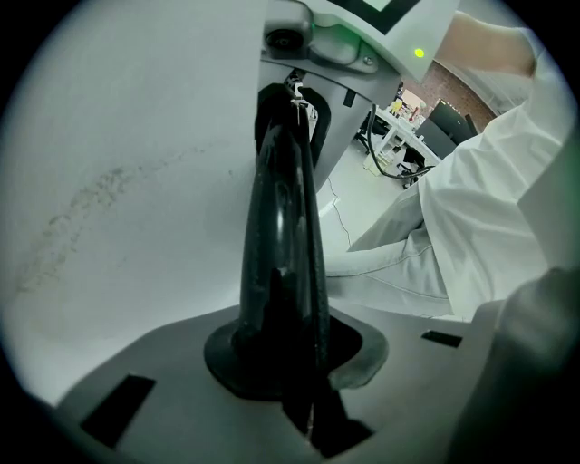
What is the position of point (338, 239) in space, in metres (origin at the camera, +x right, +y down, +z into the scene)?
(0.412, 0.086, 1.180)

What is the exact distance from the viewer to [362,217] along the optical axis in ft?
4.357

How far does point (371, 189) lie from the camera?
60.68 inches

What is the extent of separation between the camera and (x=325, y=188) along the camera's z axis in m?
1.411

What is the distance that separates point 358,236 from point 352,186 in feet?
2.131

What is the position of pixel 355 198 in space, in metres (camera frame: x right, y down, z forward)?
(0.704, -0.345, 1.421)

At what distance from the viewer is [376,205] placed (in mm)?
1448

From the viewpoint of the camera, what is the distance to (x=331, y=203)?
1.335 m

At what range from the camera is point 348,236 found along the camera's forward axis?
1.214 meters

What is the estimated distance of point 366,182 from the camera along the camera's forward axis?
1583mm

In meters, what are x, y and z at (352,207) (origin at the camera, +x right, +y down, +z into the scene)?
(0.626, -0.231, 1.356)

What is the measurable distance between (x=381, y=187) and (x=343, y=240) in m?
1.085

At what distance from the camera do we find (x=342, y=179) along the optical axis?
1508 mm

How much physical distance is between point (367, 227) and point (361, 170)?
0.878 m

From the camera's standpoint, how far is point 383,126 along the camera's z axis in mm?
1689
